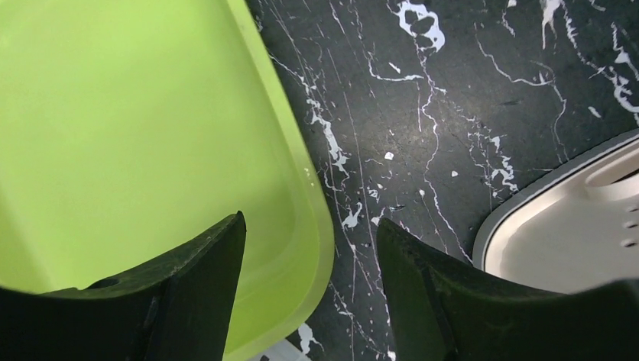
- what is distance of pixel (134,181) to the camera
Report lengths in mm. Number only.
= 255
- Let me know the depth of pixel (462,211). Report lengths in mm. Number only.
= 242
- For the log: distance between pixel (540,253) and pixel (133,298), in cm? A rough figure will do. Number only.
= 21
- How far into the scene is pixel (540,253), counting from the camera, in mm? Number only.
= 193
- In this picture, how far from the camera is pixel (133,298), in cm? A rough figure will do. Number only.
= 6
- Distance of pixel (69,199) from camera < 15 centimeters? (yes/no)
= No
